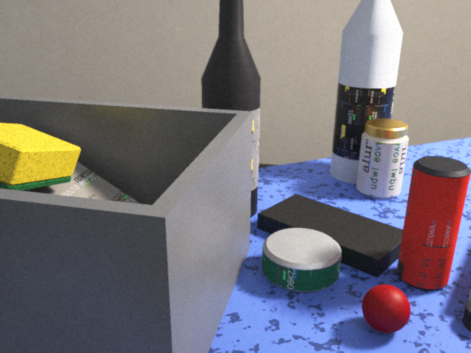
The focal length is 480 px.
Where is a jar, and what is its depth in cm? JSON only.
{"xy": [382, 158], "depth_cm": 68.3}
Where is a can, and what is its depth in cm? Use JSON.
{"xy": [432, 221], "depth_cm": 46.6}
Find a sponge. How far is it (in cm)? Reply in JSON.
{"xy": [34, 158], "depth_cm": 40.2}
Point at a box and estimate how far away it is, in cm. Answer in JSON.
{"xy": [346, 228], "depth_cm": 57.7}
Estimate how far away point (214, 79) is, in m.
0.577
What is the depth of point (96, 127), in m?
0.546
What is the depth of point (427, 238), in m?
0.474
